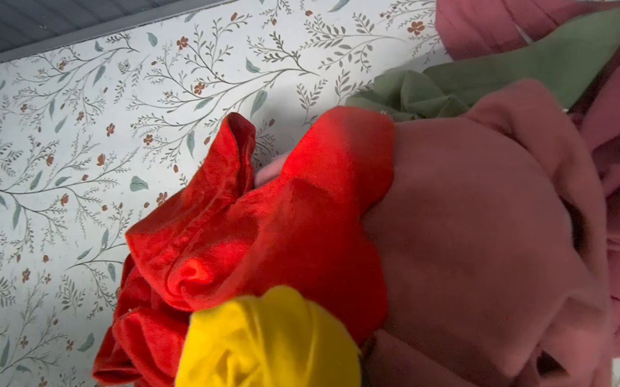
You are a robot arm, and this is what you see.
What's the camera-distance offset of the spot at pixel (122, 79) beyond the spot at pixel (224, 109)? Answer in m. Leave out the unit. 0.085
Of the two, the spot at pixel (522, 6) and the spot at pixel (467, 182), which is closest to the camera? spot at pixel (467, 182)
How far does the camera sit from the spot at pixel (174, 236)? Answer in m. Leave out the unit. 0.211
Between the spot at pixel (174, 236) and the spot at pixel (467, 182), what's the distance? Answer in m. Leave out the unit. 0.176
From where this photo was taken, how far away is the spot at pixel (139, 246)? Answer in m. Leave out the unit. 0.223
